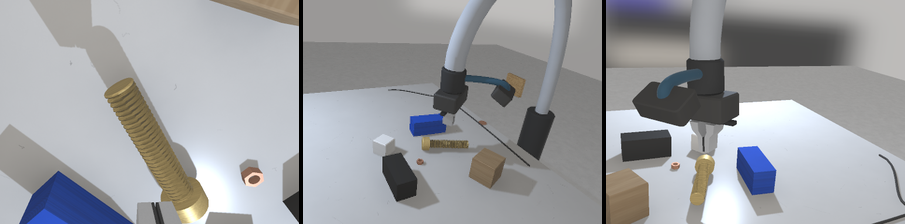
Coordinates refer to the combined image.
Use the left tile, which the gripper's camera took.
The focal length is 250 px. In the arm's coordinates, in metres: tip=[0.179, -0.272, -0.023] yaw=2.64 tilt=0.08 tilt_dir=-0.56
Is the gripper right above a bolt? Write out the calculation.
Bolt: at (157, 151)
Spot straight below the gripper: (143, 144)
Offset right in the picture ≈ 0.007 m
Offset up in the picture ≈ 0.011 m (measured in the arm's xy plane; from this camera angle, the point appears below the landing spot)
Picture right, in the arm's axes = (cos(yaw), sin(yaw)) = (cos(2.64), sin(2.64)) = (-0.877, 0.481)
Picture up, in the arm's axes = (-sin(yaw), cos(yaw)) = (-0.481, -0.877)
Move = offset right × picture right + offset up × picture up = 0.007 × (-0.877, 0.481) + 0.011 × (-0.481, -0.877) = (-0.011, -0.006) m
Target = tip + move = (0.179, -0.272) + (-0.011, -0.006) = (0.168, -0.278) m
Length of the move = √((-0.011)² + (-0.006)²) = 0.013 m
Lined up (within 0.02 m)? 0.013 < 0.02, so yes
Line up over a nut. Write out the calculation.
Nut: at (253, 179)
Spot straight below the gripper: (143, 144)
Offset right in the picture ≈ 0.084 m
Offset up in the picture ≈ -0.028 m
Picture right, in the arm's axes = (cos(yaw), sin(yaw)) = (cos(2.64), sin(2.64)) = (-0.877, 0.481)
Picture up, in the arm's axes = (-sin(yaw), cos(yaw)) = (-0.481, -0.877)
Move = offset right × picture right + offset up × picture up = 0.084 × (-0.877, 0.481) + (-0.028) × (-0.481, -0.877) = (-0.060, 0.065) m
Target = tip + move = (0.179, -0.272) + (-0.060, 0.065) = (0.119, -0.207) m
Length of the move = √((-0.060)² + 0.065²) = 0.088 m
Lined up to begin with (within 0.02 m)? 0.088 ≥ 0.02, so no
